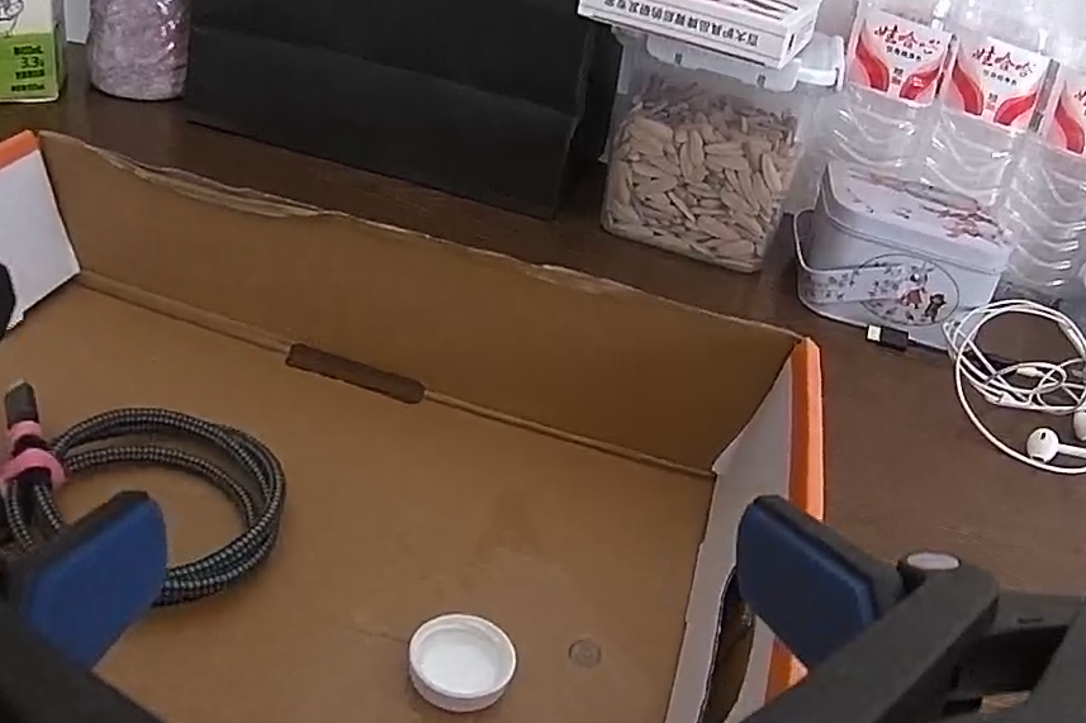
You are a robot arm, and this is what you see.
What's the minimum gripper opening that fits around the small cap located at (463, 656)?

3cm

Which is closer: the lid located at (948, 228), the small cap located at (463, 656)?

The small cap

